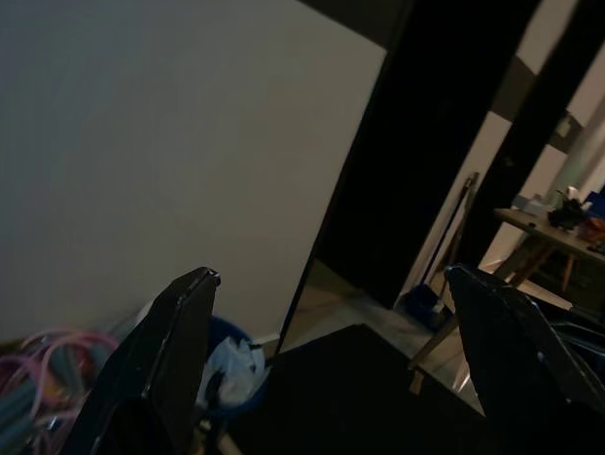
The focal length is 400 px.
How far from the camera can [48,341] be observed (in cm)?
65.8

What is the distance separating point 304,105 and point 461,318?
898 mm

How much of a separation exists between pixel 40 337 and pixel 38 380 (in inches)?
5.83

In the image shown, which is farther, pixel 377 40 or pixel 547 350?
pixel 377 40

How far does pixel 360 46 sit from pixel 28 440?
3.326 ft

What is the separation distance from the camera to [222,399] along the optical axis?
846 millimetres

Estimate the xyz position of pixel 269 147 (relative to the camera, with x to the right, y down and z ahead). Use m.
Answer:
(-0.076, -0.185, 0.924)

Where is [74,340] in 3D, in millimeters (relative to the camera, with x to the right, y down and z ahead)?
(-389, 192, 676)

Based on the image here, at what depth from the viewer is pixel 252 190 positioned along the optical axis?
0.946m

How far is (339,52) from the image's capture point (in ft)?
3.133

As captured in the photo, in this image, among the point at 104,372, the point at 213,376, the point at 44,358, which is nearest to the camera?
the point at 104,372

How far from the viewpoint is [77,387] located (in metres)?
0.619

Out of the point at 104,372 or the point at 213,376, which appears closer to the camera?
the point at 104,372

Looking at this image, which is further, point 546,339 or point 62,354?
point 62,354

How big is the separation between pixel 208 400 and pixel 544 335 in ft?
2.814

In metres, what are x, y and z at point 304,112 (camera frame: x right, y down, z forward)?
(0.005, -0.276, 0.956)

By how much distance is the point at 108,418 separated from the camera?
0.064m

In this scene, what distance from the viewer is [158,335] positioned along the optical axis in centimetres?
7.8

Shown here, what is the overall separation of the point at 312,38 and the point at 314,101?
0.471 feet

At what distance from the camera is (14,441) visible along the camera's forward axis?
51.6 centimetres

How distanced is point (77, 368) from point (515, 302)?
0.726 meters

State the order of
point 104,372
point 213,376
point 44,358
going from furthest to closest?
point 213,376
point 44,358
point 104,372

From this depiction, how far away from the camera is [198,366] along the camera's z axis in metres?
0.093
